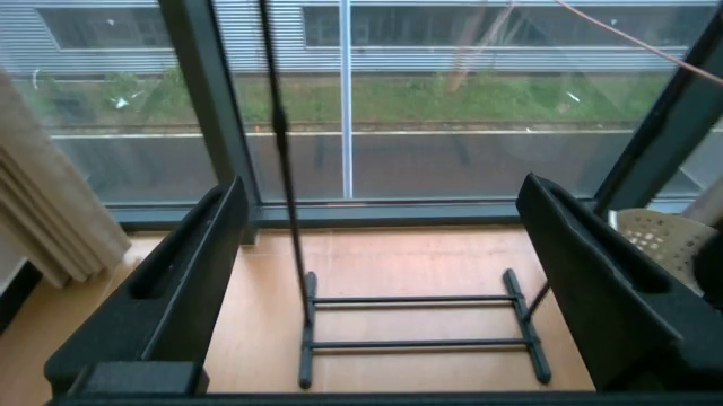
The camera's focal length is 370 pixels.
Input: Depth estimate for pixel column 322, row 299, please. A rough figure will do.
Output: 1.3 m.
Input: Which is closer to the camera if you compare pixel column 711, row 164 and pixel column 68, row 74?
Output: Pixel column 68, row 74.
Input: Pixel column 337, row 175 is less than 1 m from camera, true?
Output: No.
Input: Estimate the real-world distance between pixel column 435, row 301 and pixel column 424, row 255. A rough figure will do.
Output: 0.2 m.
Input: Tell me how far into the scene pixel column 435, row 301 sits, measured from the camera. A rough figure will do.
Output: 1.3 m.
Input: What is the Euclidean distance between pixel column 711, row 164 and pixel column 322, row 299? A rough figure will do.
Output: 1.6 m.
